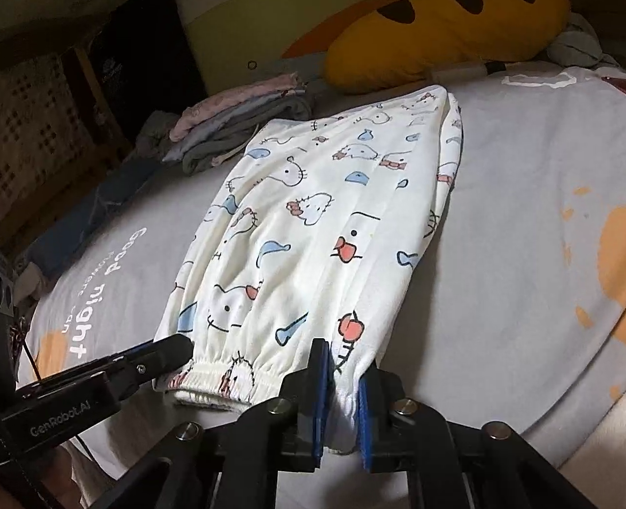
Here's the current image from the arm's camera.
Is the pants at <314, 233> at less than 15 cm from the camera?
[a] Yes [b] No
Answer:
[b] No
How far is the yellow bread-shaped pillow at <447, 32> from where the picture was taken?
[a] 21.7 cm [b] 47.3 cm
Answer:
[b] 47.3 cm
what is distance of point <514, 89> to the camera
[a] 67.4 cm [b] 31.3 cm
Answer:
[b] 31.3 cm
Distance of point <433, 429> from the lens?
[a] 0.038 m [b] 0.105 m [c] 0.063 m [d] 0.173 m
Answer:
[c] 0.063 m
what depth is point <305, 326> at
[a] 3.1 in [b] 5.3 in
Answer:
[b] 5.3 in
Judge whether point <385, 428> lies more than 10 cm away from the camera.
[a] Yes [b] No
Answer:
[b] No
